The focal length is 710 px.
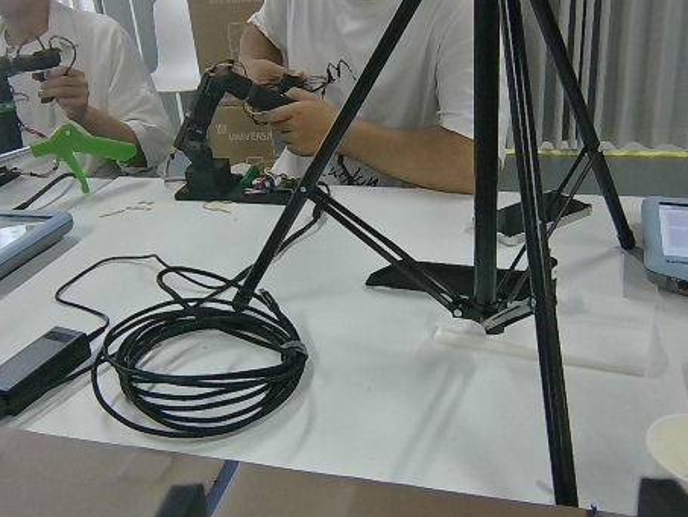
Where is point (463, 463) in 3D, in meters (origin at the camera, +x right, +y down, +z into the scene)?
(0.100, 0.171, 0.592)

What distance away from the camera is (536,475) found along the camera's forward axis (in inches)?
22.56

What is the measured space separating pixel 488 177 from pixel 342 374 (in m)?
0.243

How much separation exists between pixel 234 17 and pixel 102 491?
2232 millimetres

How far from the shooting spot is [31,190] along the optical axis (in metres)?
1.228

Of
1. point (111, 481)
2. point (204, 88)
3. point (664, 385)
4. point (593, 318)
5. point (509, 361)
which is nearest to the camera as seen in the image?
point (111, 481)

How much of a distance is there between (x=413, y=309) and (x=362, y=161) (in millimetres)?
448

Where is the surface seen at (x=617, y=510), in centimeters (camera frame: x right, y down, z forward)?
(20.7, 19.1, 53.4)

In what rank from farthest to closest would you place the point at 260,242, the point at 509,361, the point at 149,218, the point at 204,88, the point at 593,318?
the point at 204,88, the point at 149,218, the point at 260,242, the point at 593,318, the point at 509,361

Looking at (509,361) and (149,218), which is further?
(149,218)

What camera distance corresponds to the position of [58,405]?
702 mm

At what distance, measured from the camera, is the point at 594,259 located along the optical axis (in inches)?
34.32

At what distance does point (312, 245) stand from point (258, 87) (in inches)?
14.93

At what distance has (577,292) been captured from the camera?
0.808 metres

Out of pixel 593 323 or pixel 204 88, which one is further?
pixel 204 88

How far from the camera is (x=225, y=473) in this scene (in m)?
0.493

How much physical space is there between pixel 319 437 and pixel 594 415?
0.246 metres

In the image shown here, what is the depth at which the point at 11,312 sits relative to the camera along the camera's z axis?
0.870m

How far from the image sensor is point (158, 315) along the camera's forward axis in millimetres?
771

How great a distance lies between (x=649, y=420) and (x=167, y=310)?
0.533m

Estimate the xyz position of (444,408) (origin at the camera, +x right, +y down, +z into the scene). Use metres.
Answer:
(0.093, 0.138, 0.654)

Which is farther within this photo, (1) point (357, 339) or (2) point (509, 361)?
(1) point (357, 339)

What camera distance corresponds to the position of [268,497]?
18.53 inches
